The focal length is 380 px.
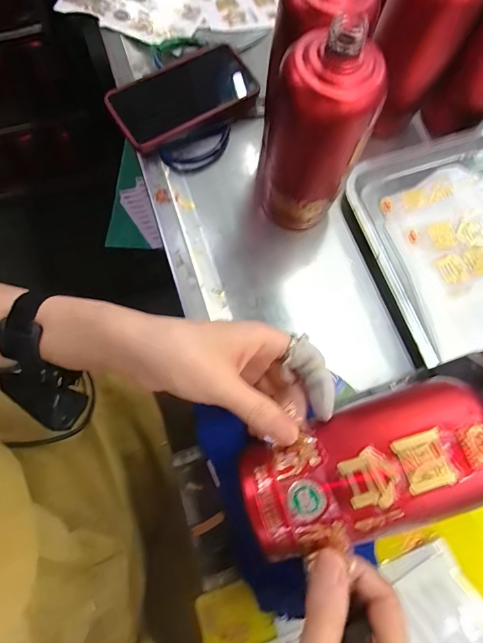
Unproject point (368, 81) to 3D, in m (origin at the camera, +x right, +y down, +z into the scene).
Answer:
(0.091, -0.173, 0.273)

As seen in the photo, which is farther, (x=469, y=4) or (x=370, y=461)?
(x=469, y=4)

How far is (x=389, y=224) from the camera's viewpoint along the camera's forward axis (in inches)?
16.70

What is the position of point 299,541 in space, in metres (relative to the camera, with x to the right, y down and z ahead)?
(0.035, 0.134, 0.232)

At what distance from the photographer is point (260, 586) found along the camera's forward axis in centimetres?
30.6

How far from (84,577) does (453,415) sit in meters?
0.30

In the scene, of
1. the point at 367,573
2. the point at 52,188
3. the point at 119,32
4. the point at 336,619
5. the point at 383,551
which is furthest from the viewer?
the point at 52,188

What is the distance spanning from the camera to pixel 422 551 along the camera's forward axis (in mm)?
318

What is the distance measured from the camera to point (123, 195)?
72.0 centimetres

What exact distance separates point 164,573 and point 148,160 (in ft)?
1.54

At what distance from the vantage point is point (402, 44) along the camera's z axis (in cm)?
38.4

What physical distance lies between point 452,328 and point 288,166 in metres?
0.23

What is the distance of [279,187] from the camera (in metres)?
0.37

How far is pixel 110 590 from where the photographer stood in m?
0.32

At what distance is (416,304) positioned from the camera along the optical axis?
39.8 cm

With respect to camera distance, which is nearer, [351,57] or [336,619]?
[336,619]

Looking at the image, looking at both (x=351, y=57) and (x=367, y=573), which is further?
(x=351, y=57)

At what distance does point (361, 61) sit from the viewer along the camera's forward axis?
26.8 centimetres

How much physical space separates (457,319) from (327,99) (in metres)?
0.25

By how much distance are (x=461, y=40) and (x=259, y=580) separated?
0.53 m

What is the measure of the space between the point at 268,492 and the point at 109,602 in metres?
0.19

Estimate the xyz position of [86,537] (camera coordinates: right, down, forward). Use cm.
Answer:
(-12.3, 17.2, 30.3)

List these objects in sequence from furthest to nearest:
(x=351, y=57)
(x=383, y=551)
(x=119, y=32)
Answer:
(x=119, y=32)
(x=383, y=551)
(x=351, y=57)
